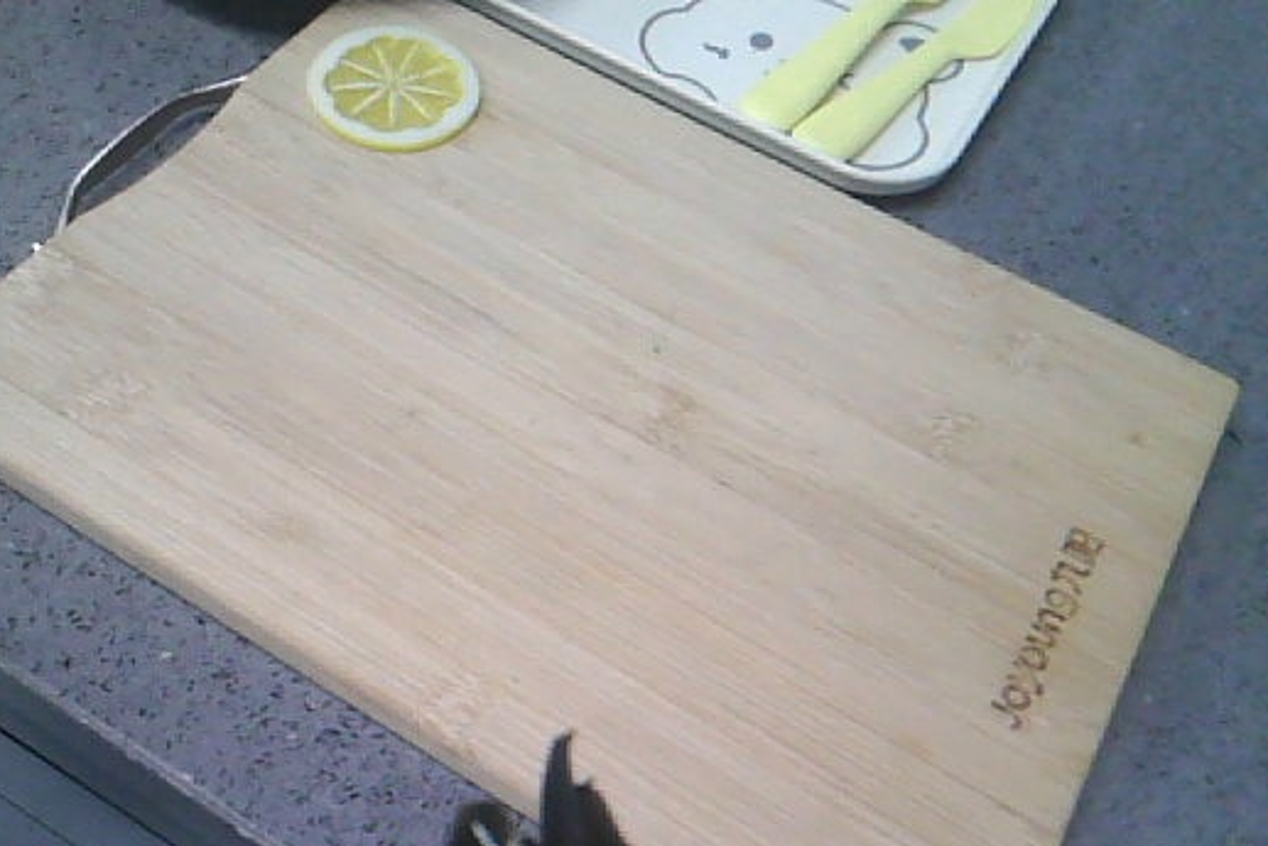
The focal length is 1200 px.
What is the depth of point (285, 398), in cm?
34.5
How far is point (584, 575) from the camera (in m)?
0.325
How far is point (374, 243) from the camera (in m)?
0.377
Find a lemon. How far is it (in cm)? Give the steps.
Pixel: (391, 87)
Edges: (307, 88), (479, 88)
Apparent size = 479 − 307 = 172 px
Actual size ≈ 5.8 cm
Distance from the camera = focal length × actual size ÷ apparent size = 1200 × 5.8 ÷ 172 = 40.5 cm
